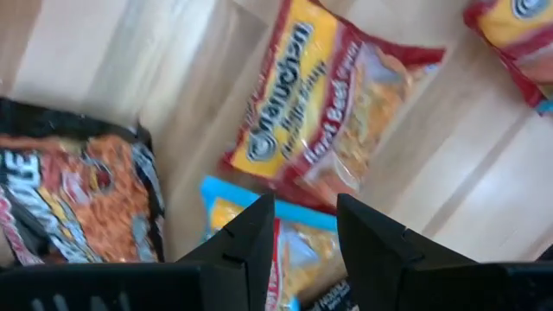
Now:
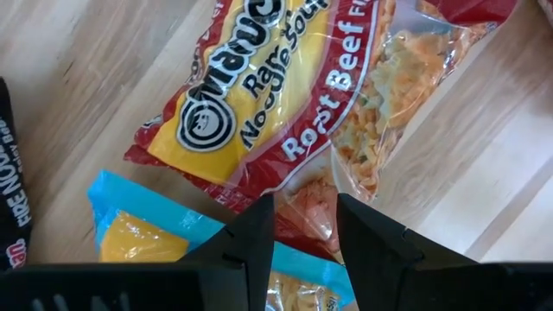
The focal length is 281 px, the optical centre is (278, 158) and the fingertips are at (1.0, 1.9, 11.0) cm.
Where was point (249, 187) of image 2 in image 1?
[287, 178]
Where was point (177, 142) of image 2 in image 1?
[247, 158]
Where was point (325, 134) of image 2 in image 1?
[329, 146]
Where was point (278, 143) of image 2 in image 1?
[302, 154]
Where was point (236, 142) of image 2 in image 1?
[279, 155]
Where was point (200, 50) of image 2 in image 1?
[254, 105]
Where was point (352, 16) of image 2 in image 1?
[340, 77]
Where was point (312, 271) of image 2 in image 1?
[328, 225]
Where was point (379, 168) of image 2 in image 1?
[366, 160]
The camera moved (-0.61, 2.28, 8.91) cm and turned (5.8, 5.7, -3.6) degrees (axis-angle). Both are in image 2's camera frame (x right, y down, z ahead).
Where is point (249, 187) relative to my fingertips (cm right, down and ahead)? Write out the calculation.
Match in image 1: (287, 178)
Lens distortion: small
Corrected for the turn = (287, 178) rotated by (-5.8, -5.7, 3.6) degrees = (257, 207)
Disparity in y = 207 - 187 = 20 px
Pixels from centre = 207 - 158 = 49 px
Depth = (focal length * move down - pixels from centre * move ahead) / disparity = (281 * 2.28 - 49 * 8.91) / 20 = (640.68 - 436.59) / 20 = 204.09 / 20 = 10.2 cm
Right of the camera = (x - centre x) * depth / focal length = (249 - 278) * 10.2 / 281 = -1.1 cm
Down from the camera = (y - centre y) * depth / focal length = (187 - 158) * 10.2 / 281 = 1.1 cm
From the fingertips = (right, down, depth) - fingertips = (-1.1, 1.1, 10.2) - (1.0, 1.9, 11.0) = (-2.1, -0.8, -0.8) cm
Would the fingertips close on that exact spot? maybe
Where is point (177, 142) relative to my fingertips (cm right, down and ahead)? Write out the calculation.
Match in image 1: (247, 158)
Lens distortion: small
Corrected for the turn = (247, 158) rotated by (-5.8, -5.7, 3.6) degrees = (217, 184)
Disparity in y = 184 - 142 = 42 px
Pixels from centre = 184 - 158 = 26 px
Depth = (focal length * move down - pixels from centre * move ahead) / disparity = (281 * 2.28 - 26 * 8.91) / 42 = (640.68 - 231.66) / 42 = 409.02 / 42 = 9.7 cm
Right of the camera = (x - centre x) * depth / focal length = (177 - 278) * 9.7 / 281 = -3.5 cm
Down from the camera = (y - centre y) * depth / focal length = (142 - 158) * 9.7 / 281 = -0.6 cm
From the fingertips = (right, down, depth) - fingertips = (-3.5, -0.6, 9.7) - (1.0, 1.9, 11.0) = (-4.5, -2.5, -1.3) cm
Would the fingertips close on that exact spot? no
